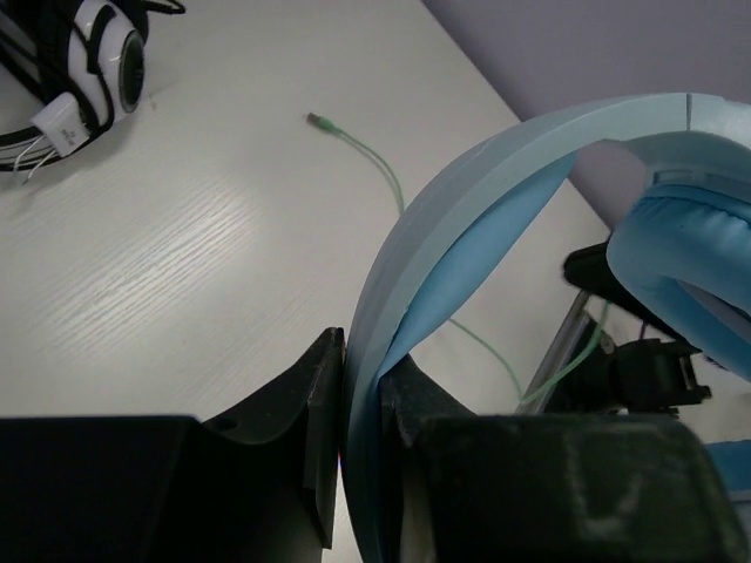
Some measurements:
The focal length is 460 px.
**If a printed copy of the photo were rotated by 180 degrees once, where would the small white tag at (x=59, y=122) be, right or left?**
Right

**Which border of the frame, right or left, lies furthest from the blue headphones?**
Left

**A tight bounding box around the blue headphones must grow to also include the small white tag at (x=59, y=122). Which side edge has to be pushed outward, the right or left one?**
Left

**Would an on-camera flash light the blue headphones more strongly than the small white tag at (x=59, y=122)?**
Yes

**If you rotated this photo by 180 degrees, would the small white tag at (x=59, y=122) be the higher of the two, compared with the blue headphones?**
No

**Rebuilding this photo as paper cutout layers, should the small white tag at (x=59, y=122) be placed behind the blue headphones?**
Yes

